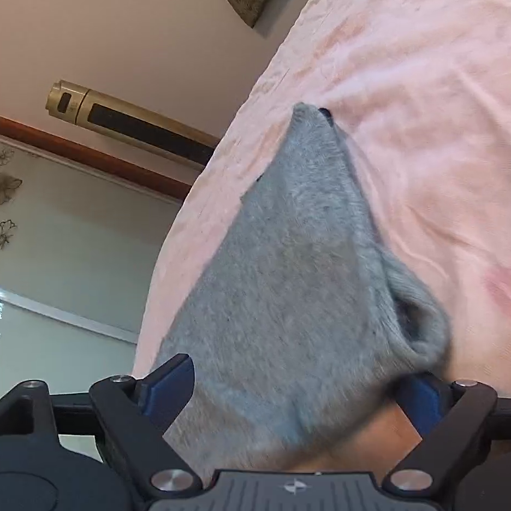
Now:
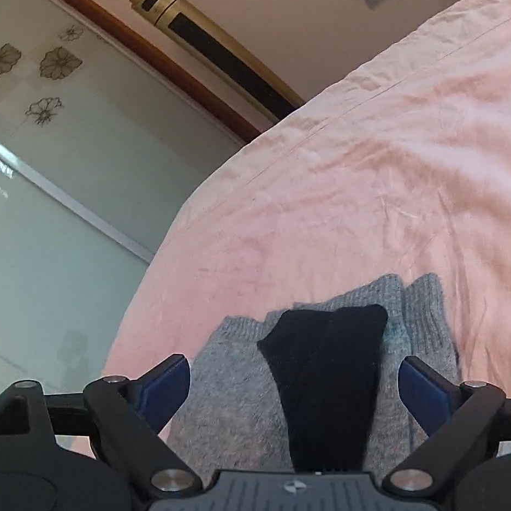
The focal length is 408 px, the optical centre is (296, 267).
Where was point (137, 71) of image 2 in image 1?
[76, 173]
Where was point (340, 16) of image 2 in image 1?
[240, 55]
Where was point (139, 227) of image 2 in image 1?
[123, 316]
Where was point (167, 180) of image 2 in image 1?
[136, 265]
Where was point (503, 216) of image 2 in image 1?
[388, 101]
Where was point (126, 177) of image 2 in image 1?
[96, 273]
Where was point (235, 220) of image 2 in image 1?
[191, 257]
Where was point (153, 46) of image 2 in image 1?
[83, 145]
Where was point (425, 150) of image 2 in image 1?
[316, 101]
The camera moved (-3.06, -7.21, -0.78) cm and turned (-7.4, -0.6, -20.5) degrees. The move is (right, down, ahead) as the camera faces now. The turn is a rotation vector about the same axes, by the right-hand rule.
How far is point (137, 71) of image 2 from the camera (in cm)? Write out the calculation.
Match in image 1: (76, 173)
Lens distortion: too large to triangulate
Depth ≈ 140.2 cm
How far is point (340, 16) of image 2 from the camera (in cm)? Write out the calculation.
Match in image 1: (240, 55)
Lens distortion: too large to triangulate
Depth ≈ 118.8 cm
